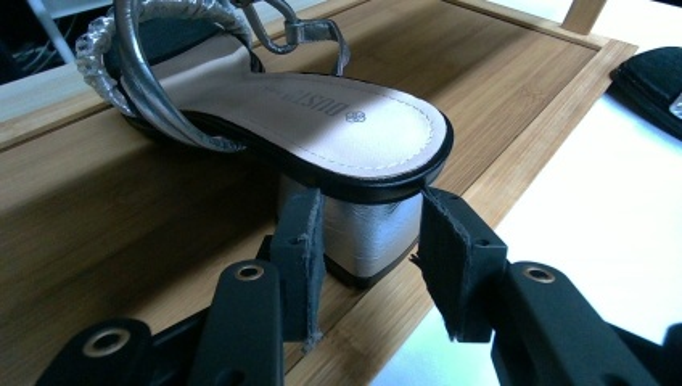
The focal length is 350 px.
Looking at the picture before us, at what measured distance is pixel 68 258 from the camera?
0.147 metres

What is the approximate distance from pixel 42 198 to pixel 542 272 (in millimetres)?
209

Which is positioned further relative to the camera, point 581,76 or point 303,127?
point 581,76

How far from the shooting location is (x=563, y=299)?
60 mm

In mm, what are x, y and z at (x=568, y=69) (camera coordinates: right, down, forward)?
(164, -89, 250)

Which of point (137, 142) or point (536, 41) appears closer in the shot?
point (137, 142)

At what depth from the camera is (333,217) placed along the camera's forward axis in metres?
0.113

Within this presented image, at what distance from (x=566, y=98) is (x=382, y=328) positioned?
0.191 metres

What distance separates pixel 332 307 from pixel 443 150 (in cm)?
7.0

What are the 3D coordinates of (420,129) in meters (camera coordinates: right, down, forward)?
(0.028, -0.023, 0.125)

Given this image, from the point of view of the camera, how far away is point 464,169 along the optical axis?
18.5cm

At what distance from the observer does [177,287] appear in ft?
0.458

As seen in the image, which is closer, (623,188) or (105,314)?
(105,314)

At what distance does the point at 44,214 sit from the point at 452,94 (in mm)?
236

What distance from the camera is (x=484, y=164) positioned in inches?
7.38

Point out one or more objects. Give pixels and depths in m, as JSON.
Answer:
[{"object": "sandal", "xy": [322, 121], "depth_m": 0.131}]

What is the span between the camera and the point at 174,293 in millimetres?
138

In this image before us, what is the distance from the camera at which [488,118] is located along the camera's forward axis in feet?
0.702
